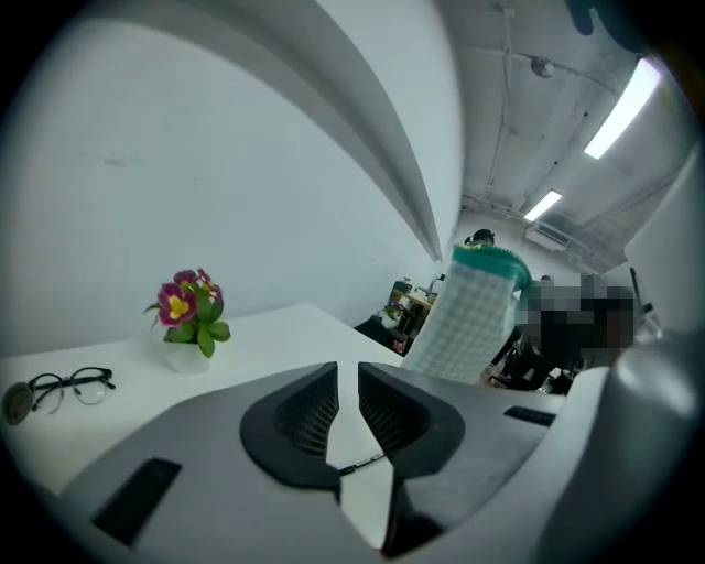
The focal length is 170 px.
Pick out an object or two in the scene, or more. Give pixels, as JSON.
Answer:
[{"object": "pen", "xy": [362, 463]}]

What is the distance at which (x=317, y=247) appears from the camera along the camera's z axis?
62.1cm

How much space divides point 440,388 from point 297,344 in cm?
36.5

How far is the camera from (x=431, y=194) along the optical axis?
102.0 cm

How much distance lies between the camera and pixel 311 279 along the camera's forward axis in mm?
663

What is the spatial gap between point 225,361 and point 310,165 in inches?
21.74

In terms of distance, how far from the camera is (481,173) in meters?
2.316

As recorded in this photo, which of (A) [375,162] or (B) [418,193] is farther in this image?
(B) [418,193]

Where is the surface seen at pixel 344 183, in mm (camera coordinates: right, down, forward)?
(-24, -378, 589)

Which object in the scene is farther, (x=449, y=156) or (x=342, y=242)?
(x=449, y=156)

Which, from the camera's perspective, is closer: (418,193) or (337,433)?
(337,433)

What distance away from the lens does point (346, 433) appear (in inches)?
8.19

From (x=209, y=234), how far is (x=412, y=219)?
57.35 inches

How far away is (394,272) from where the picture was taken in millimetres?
1541

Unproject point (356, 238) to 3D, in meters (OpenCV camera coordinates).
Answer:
(0.029, -0.212, 0.809)

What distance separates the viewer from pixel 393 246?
1257 millimetres

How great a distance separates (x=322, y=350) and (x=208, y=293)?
282 millimetres

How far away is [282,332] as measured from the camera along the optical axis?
0.395 m
